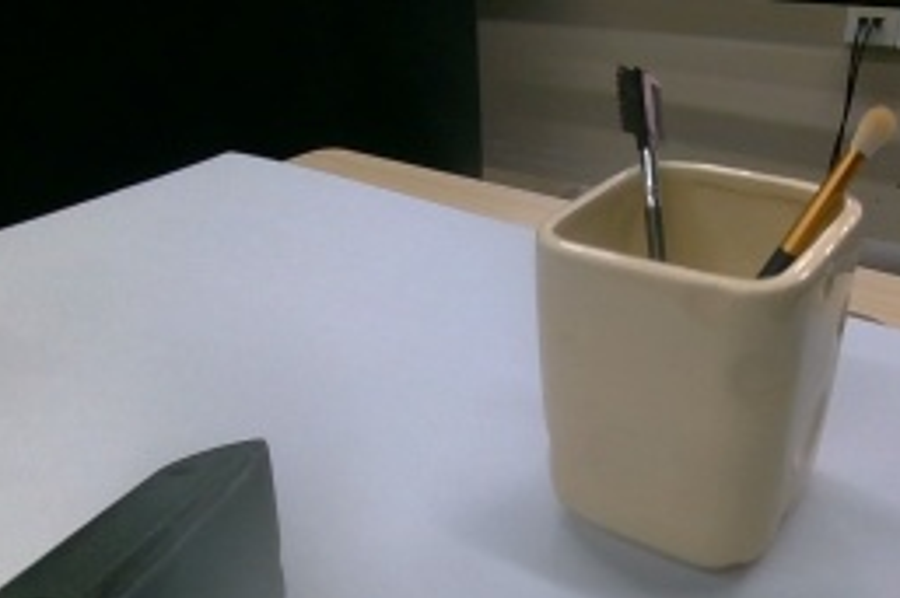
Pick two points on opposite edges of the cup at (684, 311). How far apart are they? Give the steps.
Physical size ≈ 13.2 cm
Endpoints: (642, 544), (711, 166)
Apparent size = √((711 − 642)² + (544 − 166)²) = 384 px
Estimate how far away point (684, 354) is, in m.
0.209
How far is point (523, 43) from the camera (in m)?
1.660
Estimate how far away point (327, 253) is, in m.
0.484
